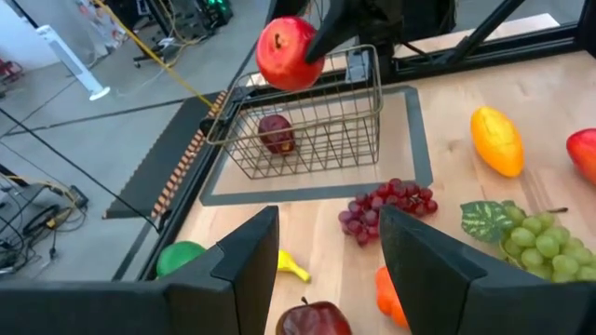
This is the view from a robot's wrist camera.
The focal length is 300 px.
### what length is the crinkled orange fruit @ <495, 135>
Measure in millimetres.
107

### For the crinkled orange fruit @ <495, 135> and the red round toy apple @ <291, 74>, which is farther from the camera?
crinkled orange fruit

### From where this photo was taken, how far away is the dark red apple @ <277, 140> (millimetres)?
565

